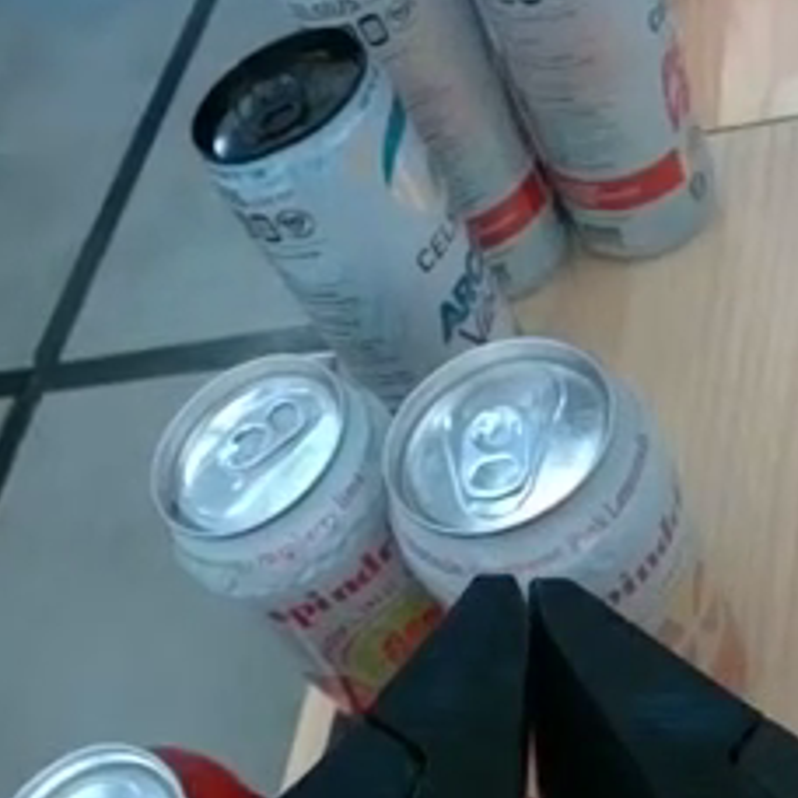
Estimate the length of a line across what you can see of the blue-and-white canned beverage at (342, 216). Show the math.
Actual span ~ 5.1 cm
Edge pixels: (270, 259), (427, 167)
Span in the image = sqrt((427 - 270)**2 + (259 - 167)**2) = 182 px
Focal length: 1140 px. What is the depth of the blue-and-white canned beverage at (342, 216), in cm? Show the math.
Distance = focal length * actual span / span in the image = 1140 * 5.1 / 182 = 31.9 cm
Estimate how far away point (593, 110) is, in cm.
38.3
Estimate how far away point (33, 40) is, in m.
3.127
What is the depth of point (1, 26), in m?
3.298
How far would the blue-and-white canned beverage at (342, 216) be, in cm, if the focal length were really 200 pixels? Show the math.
Distance = focal length * actual span / span in the image = 200 * 5.1 / 182 = 5.6 cm
